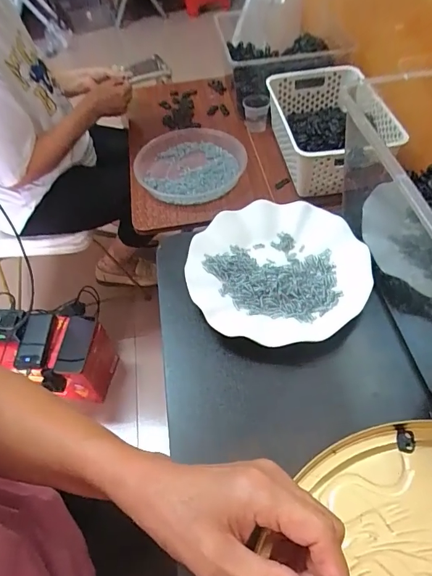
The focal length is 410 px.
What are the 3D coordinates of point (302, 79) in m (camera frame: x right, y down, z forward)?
(0.208, -0.504, 0.989)

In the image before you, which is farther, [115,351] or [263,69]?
[115,351]

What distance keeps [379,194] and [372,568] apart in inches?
13.92

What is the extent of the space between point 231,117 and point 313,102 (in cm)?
21.9

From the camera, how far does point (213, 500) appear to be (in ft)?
0.77

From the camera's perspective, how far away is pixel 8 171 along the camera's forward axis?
87.6 cm

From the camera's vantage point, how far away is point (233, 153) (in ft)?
3.19

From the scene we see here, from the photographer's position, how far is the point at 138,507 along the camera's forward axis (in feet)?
0.85

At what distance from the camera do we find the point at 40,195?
40.99 inches

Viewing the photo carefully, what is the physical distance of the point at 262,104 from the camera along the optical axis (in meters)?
0.95

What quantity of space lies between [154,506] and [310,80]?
3.269 feet

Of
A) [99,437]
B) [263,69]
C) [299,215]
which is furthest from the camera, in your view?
[263,69]

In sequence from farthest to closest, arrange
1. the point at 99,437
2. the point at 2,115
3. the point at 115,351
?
the point at 115,351
the point at 2,115
the point at 99,437

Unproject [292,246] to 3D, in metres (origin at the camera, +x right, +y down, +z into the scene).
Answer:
(0.085, -0.047, 0.460)

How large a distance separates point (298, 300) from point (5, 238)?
3.108 feet

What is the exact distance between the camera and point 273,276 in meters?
0.42

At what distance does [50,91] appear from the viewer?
3.277 feet

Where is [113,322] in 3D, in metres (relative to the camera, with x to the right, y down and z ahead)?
(-0.357, 0.120, 1.432)

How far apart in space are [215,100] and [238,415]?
3.481 feet

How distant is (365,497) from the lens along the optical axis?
0.30 m

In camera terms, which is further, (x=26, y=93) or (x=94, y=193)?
(x=94, y=193)

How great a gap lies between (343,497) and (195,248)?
0.876ft
